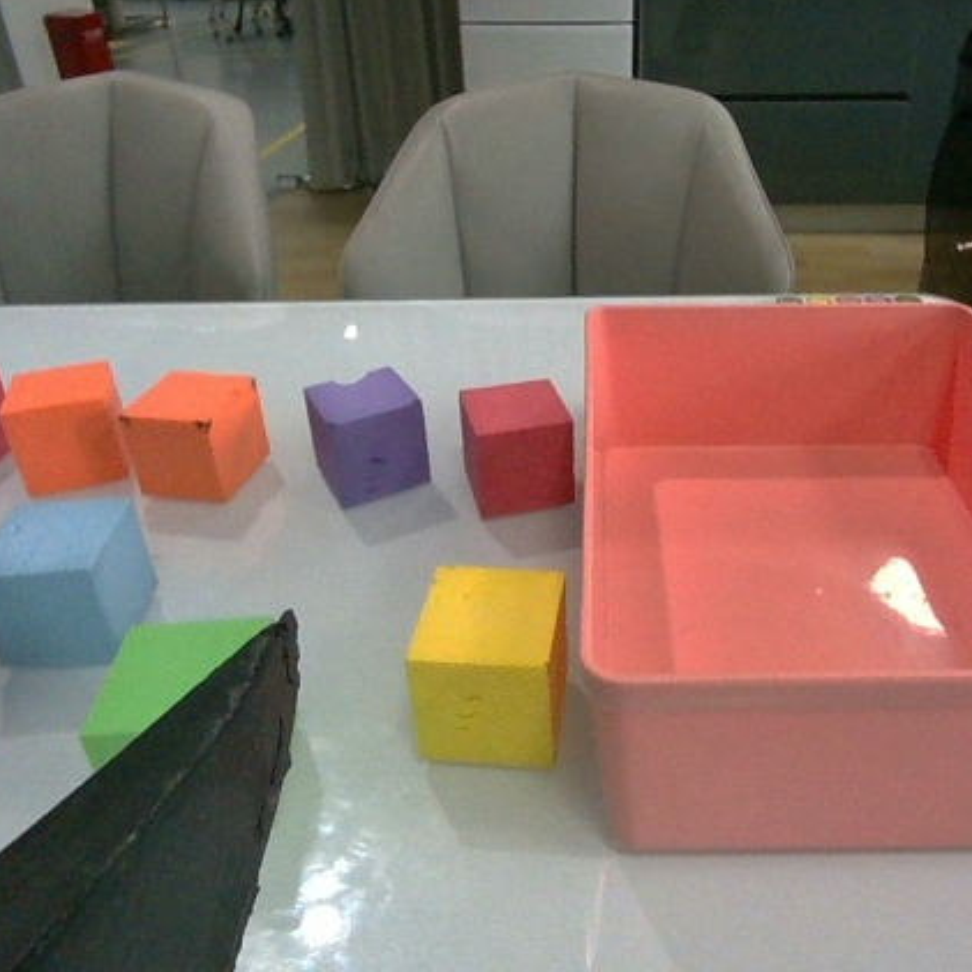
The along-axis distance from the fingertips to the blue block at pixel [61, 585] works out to 264 mm.
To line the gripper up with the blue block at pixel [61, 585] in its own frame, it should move 251 mm left and 214 mm down.
